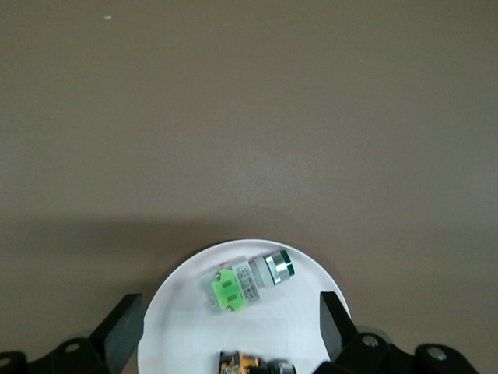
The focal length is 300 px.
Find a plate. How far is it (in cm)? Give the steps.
Position in the image: (184, 339)
Edges: (243, 240), (243, 351)
Apparent size = 351 - 240 = 111 px
Actual size ≈ 10.2 cm
Depth = focal length × actual size / apparent size = 300 × 10.2 / 111 = 27.6 cm
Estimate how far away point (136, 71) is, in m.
0.27
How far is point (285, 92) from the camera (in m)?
0.29
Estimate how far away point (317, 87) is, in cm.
29.1
